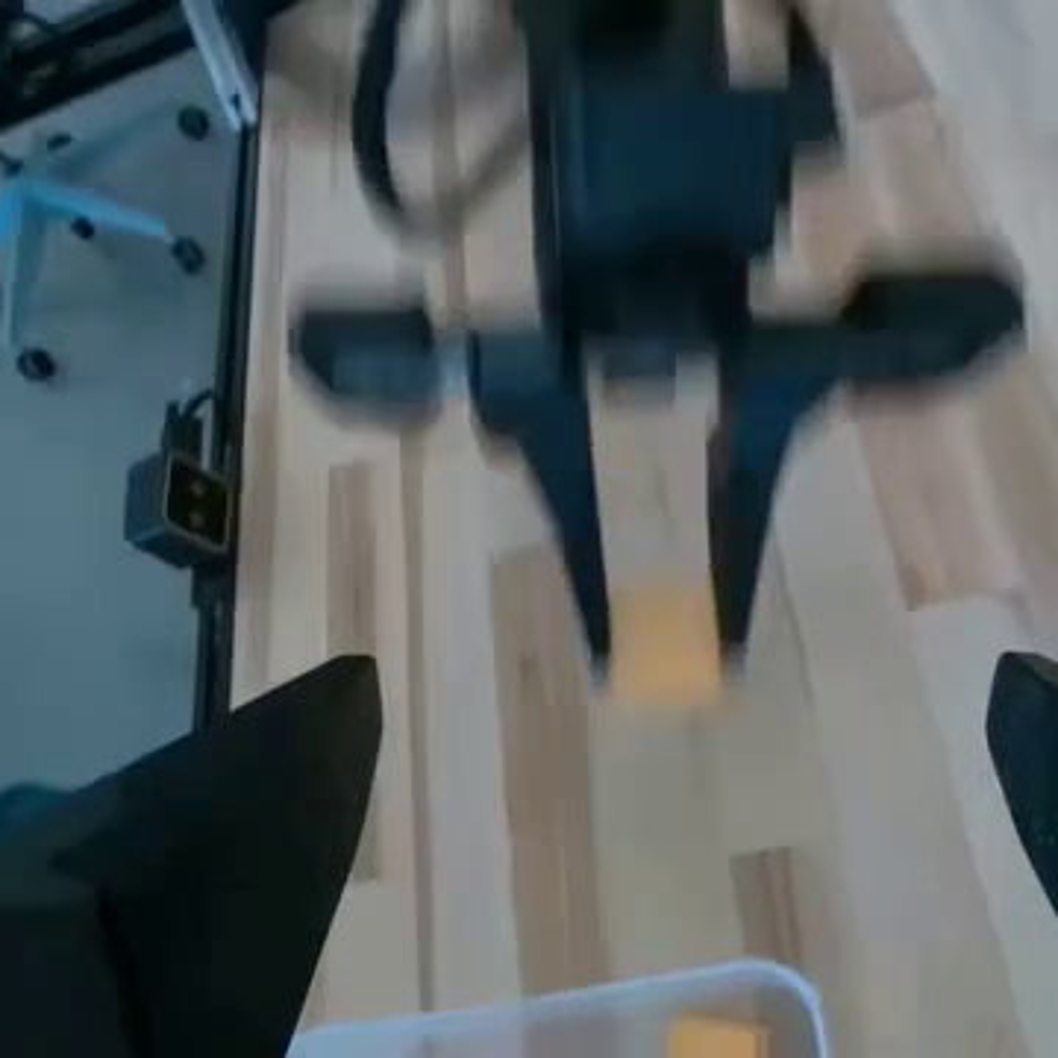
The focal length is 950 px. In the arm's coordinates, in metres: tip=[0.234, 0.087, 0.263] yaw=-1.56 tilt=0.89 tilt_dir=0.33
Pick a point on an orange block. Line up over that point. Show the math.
Orange block: at (668, 674)
Where the gripper would land: (906, 914)
Offset right in the picture ≈ -0.041 m
Offset up in the picture ≈ 0.046 m
Picture right, in the arm's axes = (cos(yaw), sin(yaw)) = (cos(-1.56), sin(-1.56)) = (0.011, -1.000)
Picture up, in the arm's axes = (-sin(yaw), cos(yaw)) = (1.000, 0.011)
Move = offset right * picture right + offset up * picture up = -0.041 * (0.011, -1.000) + 0.046 * (1.000, 0.011) = (0.046, 0.042) m
New position = tip + move = (0.234, 0.087) + (0.046, 0.042) = (0.280, 0.129) m
Distance to move = sqrt(0.046^2 + 0.042^2) = 0.062 m
Already lined up (within 0.02 m)? 0.062 >= 0.02, so no
